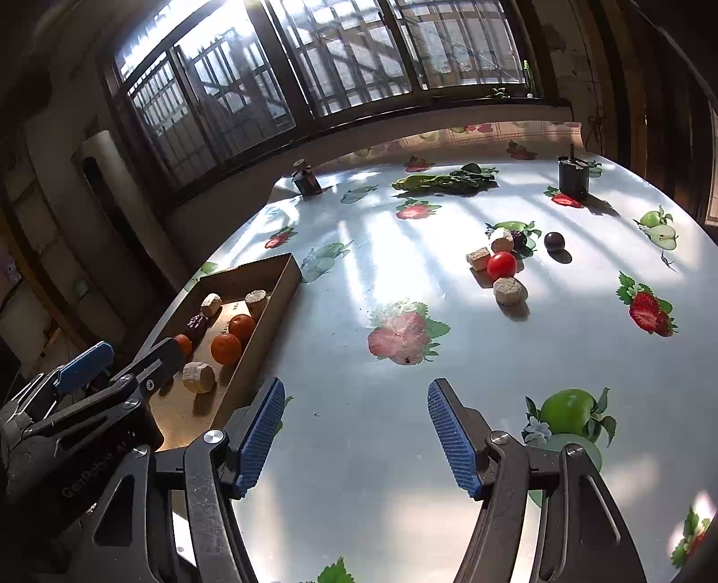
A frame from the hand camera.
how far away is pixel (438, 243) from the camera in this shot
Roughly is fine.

33 cm

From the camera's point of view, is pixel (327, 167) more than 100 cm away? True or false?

False

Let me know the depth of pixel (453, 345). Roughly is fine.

22 cm

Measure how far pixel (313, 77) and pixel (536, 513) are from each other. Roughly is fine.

168 cm

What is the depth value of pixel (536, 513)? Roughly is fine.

10 cm

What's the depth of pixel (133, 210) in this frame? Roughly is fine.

133 cm

